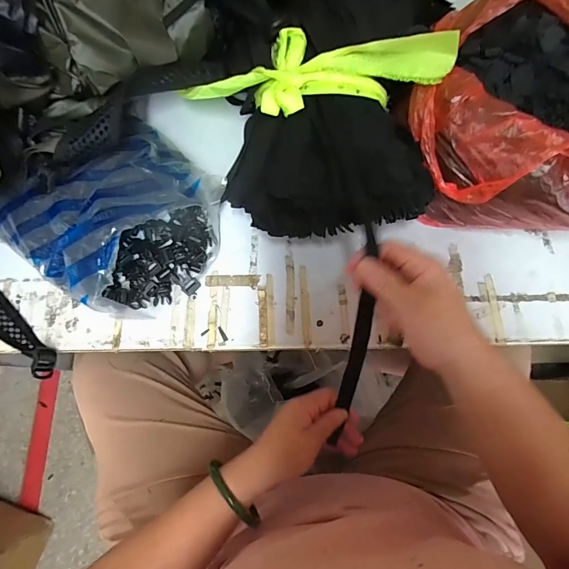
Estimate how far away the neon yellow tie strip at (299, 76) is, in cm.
40.5
